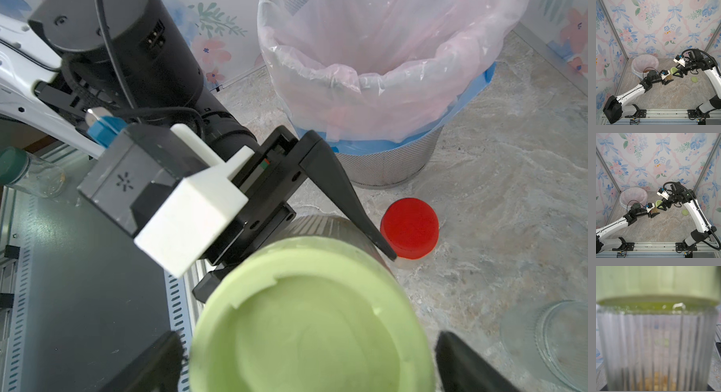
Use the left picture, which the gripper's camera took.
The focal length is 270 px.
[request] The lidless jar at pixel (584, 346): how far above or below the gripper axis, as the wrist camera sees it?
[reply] 15.2 cm down.
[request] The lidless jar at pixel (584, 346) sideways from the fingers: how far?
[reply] 26.2 cm right.
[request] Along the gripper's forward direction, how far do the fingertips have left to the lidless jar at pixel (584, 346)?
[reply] Approximately 11.0 cm.
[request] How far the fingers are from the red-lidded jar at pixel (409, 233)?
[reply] Approximately 26.6 cm.
